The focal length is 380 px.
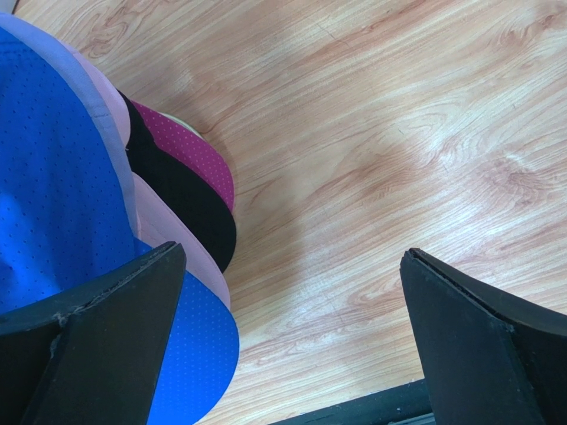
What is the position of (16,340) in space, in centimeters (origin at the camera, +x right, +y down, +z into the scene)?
(-4.4, 2.1, 6.4)

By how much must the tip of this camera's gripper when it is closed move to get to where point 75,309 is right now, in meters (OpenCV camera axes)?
(-0.049, 0.005, -0.064)

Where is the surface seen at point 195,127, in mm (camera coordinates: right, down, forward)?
(-72, -70, 317)

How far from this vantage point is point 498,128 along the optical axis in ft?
0.84

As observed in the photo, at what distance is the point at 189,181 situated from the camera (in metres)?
0.23

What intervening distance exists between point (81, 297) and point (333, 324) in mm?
238

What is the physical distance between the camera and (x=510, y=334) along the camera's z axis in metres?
0.07

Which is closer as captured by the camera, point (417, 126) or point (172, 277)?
point (172, 277)

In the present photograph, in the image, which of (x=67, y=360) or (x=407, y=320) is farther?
(x=407, y=320)

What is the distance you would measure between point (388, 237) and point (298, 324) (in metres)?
0.10

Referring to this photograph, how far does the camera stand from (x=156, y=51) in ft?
1.04

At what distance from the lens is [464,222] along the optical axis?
269 millimetres

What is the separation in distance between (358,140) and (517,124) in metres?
0.11

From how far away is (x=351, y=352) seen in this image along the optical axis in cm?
30.2

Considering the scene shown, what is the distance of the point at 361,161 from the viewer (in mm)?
284

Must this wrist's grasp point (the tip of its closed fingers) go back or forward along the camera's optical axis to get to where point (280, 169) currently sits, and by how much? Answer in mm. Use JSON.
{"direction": "forward", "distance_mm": 152}

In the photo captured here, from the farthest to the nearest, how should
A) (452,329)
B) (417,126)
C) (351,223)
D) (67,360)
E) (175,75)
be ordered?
(175,75), (351,223), (417,126), (452,329), (67,360)

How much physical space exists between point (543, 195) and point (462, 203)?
5.2 centimetres

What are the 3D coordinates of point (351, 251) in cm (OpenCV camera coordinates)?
(5.2, 3.0, 29.3)

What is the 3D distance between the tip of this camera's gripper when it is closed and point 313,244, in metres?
0.15

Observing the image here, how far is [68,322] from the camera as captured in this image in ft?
0.26

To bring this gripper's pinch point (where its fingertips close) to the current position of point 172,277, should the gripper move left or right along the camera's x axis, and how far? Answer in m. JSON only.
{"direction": "left", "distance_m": 0.044}

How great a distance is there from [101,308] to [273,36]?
0.26m

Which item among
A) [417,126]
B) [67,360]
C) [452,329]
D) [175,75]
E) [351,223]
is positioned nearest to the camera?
[67,360]

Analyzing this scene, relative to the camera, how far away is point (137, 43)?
322 mm

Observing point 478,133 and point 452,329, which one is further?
point 478,133

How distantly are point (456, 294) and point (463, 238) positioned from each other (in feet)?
0.64
